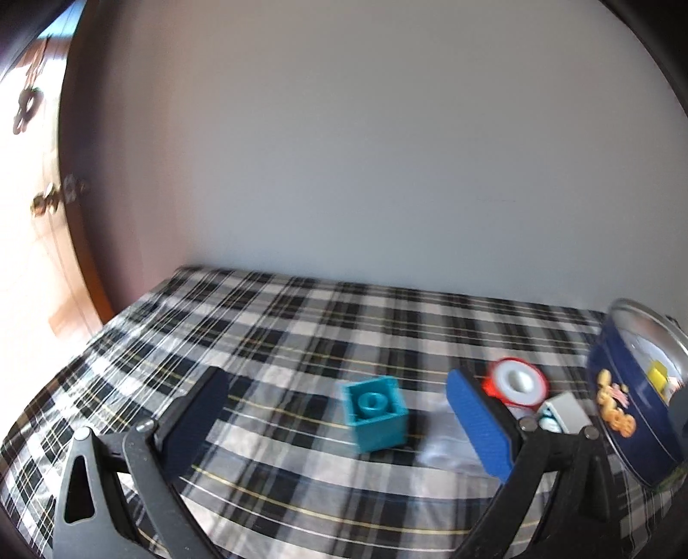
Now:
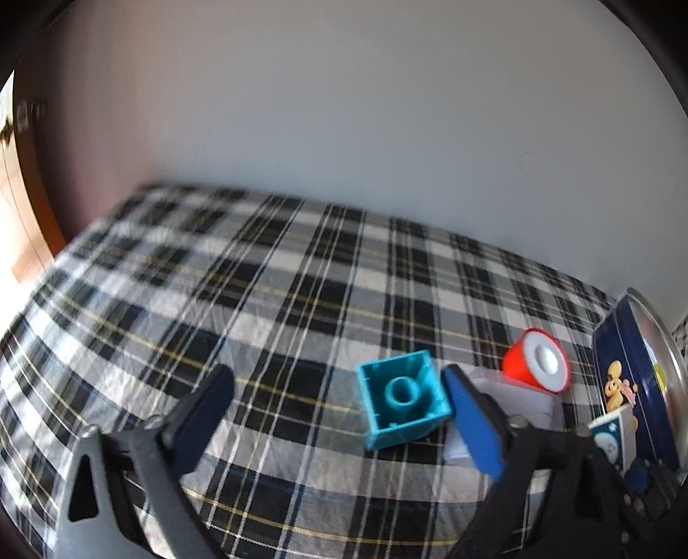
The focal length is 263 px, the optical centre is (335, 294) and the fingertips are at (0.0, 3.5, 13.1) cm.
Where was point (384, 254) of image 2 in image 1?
[382, 318]
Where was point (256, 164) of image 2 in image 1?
[278, 252]
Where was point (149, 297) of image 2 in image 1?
[200, 354]
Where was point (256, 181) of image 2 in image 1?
[279, 267]
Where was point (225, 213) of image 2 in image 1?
[257, 293]
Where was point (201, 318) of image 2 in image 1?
[239, 369]
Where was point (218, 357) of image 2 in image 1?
[253, 393]
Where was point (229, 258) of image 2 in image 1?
[260, 327]
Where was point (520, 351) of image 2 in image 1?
[491, 377]
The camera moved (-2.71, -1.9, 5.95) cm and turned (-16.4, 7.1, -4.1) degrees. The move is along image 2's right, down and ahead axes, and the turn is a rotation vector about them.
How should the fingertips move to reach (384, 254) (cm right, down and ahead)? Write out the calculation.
Same point in image 1: (382, 318)
Lens distortion: small
Corrected for the turn = (382, 318) rotated by (16.4, -7.1, 4.1) degrees = (350, 244)
Shift in x = 350 - 384 = -34 px
Pixels from centre = 350 - 335 = 15 px
Depth = (focal length * move right - pixels from centre * move ahead) / shift = (263 * (-2.71) - 15 * 5.95) / (-34) = (-712.73 - 89.25) / (-34) = -801.98 / (-34) = 23.6 cm
Right of the camera ≈ 4.5 cm
Down from the camera ≈ -3.7 cm
Offset = (right, down, depth) - fingertips = (4.5, -3.7, 23.6) - (0.0, 3.5, 13.1) = (4.5, -7.2, 10.5) cm
Between the fingers? no
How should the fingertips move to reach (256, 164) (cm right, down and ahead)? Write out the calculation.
Same point in image 1: (278, 252)
Lens distortion: too large to triangulate
Depth ≈ 26.6 cm
Right of the camera ≈ -9.1 cm
Down from the camera ≈ -15.0 cm
Offset = (right, down, depth) - fingertips = (-9.1, -15.0, 26.6) - (0.0, 3.5, 13.1) = (-9.1, -18.5, 13.5) cm
Between the fingers? no
